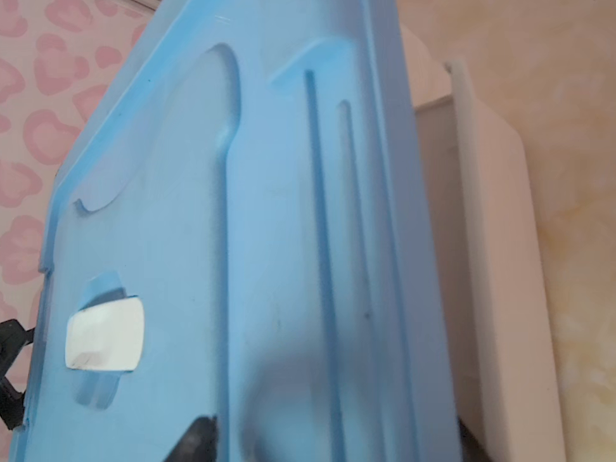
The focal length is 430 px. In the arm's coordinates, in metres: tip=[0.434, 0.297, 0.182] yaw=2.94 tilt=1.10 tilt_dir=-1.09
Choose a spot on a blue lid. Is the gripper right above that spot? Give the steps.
Blue lid: at (239, 204)
Spot straight below the gripper: (318, 440)
Gap right in the picture ≈ -0.016 m
Gap up in the picture ≈ 0.051 m
Picture right, in the arm's axes = (cos(yaw), sin(yaw)) = (cos(2.94), sin(2.94)) = (-0.980, 0.200)
Picture up, in the arm's axes = (-sin(yaw), cos(yaw)) = (-0.200, -0.980)
Move = gap right · picture right + gap up · picture up = -0.016 · (-0.980, 0.200) + 0.051 · (-0.200, -0.980) = (0.005, -0.053) m
Goal = tip + move = (0.434, 0.297) + (0.005, -0.053) = (0.439, 0.244) m
Distance to move = √(0.005² + (-0.053)²) = 0.053 m
Lined up (within 0.02 m)? 0.053 ≥ 0.02, so no
